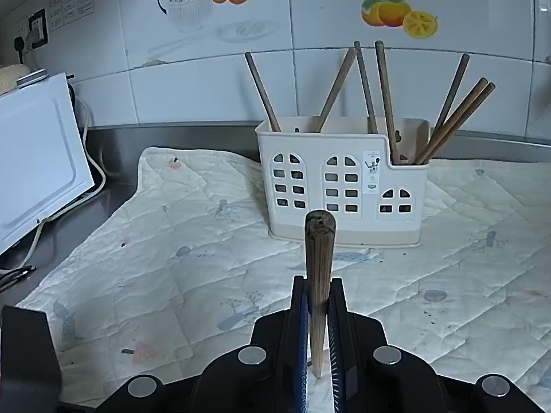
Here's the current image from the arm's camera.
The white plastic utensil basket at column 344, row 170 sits 38.0 cm from the camera.
